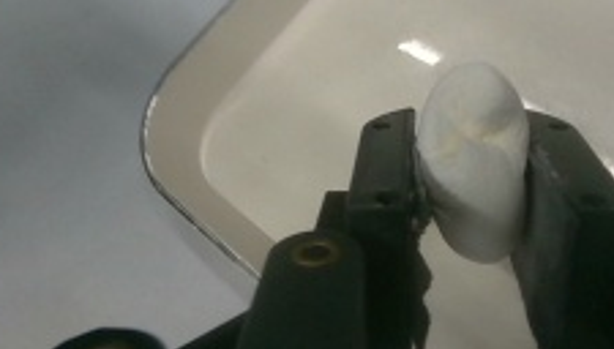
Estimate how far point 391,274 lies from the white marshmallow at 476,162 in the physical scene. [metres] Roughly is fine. 0.02
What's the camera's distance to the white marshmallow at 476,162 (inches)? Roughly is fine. 3
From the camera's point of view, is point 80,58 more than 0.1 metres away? yes
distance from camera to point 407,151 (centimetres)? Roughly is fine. 9
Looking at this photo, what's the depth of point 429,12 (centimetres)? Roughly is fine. 17
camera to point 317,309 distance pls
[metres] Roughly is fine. 0.06
